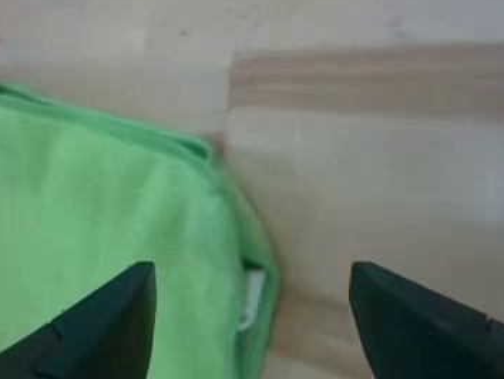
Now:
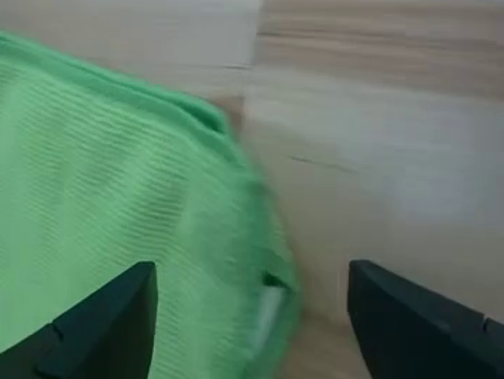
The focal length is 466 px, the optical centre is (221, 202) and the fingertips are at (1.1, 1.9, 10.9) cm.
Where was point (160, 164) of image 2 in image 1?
[167, 186]
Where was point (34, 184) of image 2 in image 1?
[78, 212]
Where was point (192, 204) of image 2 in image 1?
[192, 214]
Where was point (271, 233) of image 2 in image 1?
[251, 229]
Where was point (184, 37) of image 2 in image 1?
[181, 92]
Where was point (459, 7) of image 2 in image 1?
[365, 53]
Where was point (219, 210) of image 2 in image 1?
[211, 216]
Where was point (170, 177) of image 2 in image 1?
[175, 195]
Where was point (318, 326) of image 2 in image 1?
[296, 298]
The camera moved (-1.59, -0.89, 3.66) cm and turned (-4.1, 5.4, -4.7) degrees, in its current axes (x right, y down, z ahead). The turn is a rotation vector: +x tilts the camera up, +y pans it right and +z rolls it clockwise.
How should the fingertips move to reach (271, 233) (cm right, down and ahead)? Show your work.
Match in image 1: (251, 229)
Lens distortion: small
Corrected for the turn = (251, 229) rotated by (4.1, -5.4, 4.7) degrees = (206, 196)
Shift in x = 206 - 271 = -65 px
Pixels from centre = 206 - 221 = -15 px
Depth = (focal length * move right - pixels from centre * move ahead) / shift = (466 * (-1.59) - (-15) * 3.66) / (-65) = (-740.94 - (-54.9)) / (-65) = -686.04 / (-65) = 10.6 cm
Right of the camera = (x - centre x) * depth / focal length = (271 - 221) * 10.6 / 466 = 1.1 cm
Down from the camera = (y - centre y) * depth / focal length = (233 - 202) * 10.6 / 466 = 0.7 cm
Offset = (right, down, depth) - fingertips = (1.1, 0.7, 10.6) - (1.1, 1.9, 10.9) = (0.0, -1.2, -0.3) cm
Would the fingertips close on that exact spot? maybe
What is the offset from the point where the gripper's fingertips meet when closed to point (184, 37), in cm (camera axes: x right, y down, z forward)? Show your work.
Match in image 1: (181, 92)
Lens distortion: small
Corrected for the turn = (181, 92) rotated by (4.1, -5.4, 4.7) degrees = (146, 50)
Shift in x = 146 - 184 = -38 px
Pixels from centre = 146 - 221 = -75 px
Depth = (focal length * move right - pixels from centre * move ahead) / shift = (466 * (-1.59) - (-75) * 3.66) / (-38) = (-740.94 - (-274.5)) / (-38) = -466.44 / (-38) = 12.3 cm
Right of the camera = (x - centre x) * depth / focal length = (184 - 221) * 12.3 / 466 = -1.0 cm
Down from the camera = (y - centre y) * depth / focal length = (37 - 202) * 12.3 / 466 = -4.4 cm
Offset = (right, down, depth) - fingertips = (-1.0, -4.4, 12.3) - (1.1, 1.9, 10.9) = (-2.1, -6.3, 1.4) cm
Would the fingertips close on that exact spot? no
